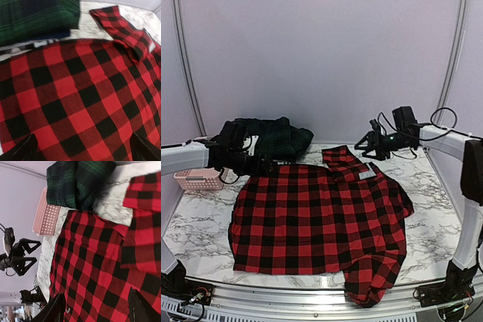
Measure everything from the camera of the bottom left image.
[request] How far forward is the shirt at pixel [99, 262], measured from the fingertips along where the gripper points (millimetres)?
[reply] 195 mm forward.
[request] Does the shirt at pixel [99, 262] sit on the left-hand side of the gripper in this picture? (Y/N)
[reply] N
